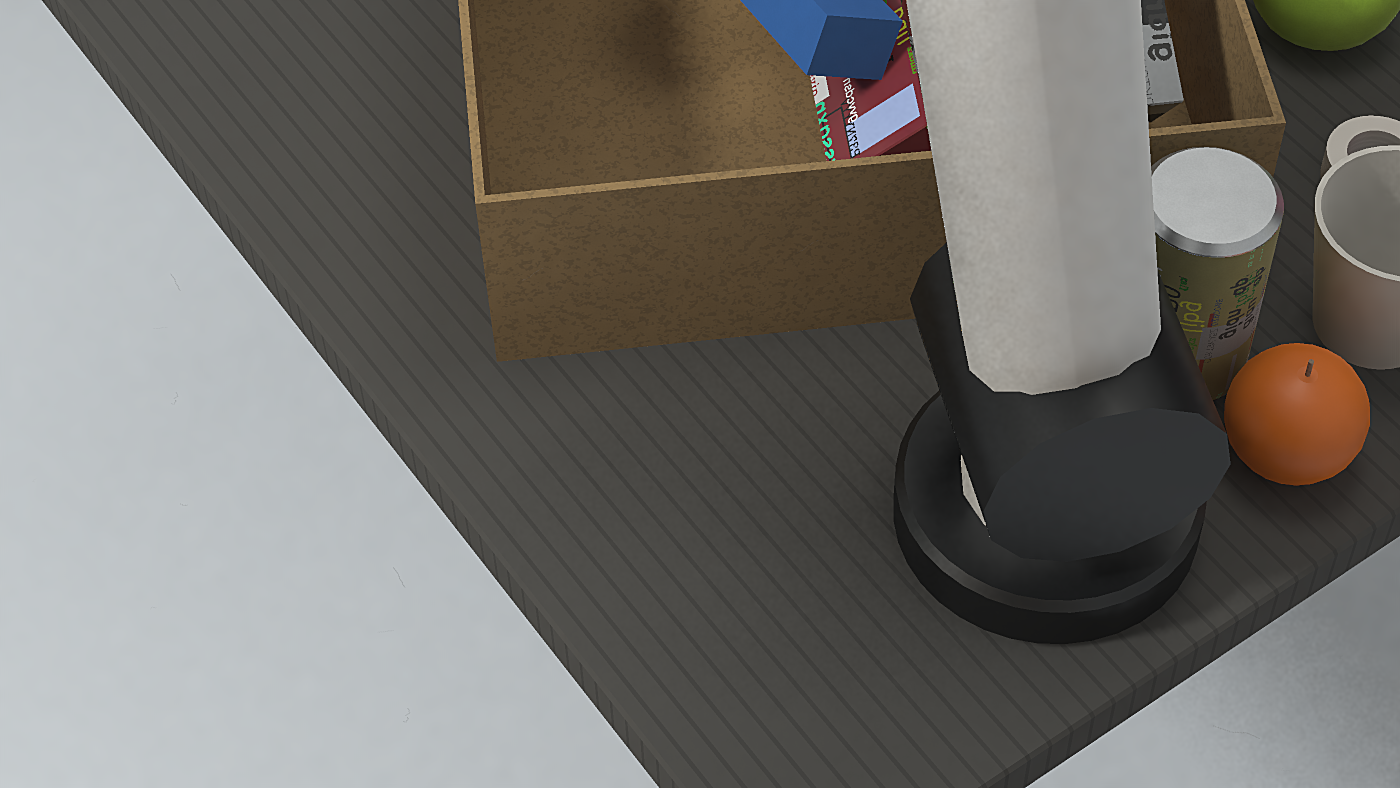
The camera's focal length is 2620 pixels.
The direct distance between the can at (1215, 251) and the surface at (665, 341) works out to 0.28 meters.
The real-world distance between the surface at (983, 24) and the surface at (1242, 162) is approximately 0.34 meters.
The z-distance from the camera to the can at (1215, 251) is 1.18 meters.
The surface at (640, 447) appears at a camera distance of 1.27 meters.
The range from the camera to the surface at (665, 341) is 1.30 meters.
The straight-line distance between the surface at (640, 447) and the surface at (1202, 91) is 0.35 meters.
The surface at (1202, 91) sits 1.35 meters from the camera.
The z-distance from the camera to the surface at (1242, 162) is 1.21 meters.
